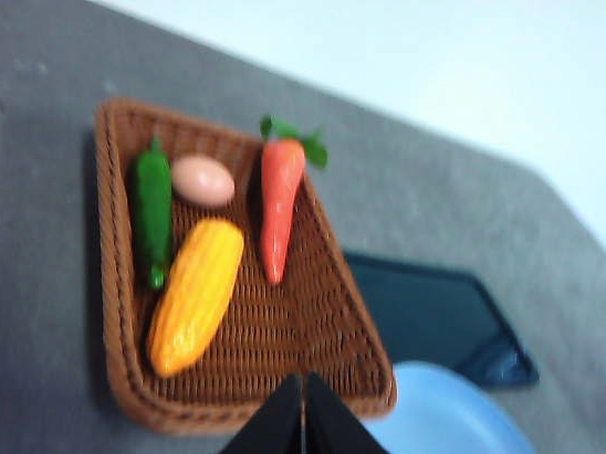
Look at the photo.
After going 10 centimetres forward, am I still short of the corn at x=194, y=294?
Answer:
Yep.
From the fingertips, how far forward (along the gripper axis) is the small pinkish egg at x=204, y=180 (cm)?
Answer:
32.7 centimetres.
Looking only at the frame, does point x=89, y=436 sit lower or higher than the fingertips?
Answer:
Lower.
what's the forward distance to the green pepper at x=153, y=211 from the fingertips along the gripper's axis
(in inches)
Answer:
10.8 inches.
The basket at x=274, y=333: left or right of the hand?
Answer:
Left.
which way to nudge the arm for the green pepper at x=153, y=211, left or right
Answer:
Left.
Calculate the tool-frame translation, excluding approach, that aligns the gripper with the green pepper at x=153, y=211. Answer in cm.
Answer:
11.7 centimetres left, 2.6 centimetres down.
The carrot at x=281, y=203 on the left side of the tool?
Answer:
Yep.
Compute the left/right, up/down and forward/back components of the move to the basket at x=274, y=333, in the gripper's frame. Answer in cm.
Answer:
2.4 centimetres left, 12.3 centimetres down, 25.7 centimetres forward.
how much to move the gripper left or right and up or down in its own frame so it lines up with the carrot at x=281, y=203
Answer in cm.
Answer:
2.1 centimetres left, 3.4 centimetres down.
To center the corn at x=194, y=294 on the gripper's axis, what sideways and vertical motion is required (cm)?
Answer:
7.3 centimetres left, 6.2 centimetres down.
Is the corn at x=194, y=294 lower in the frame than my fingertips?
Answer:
Nope.
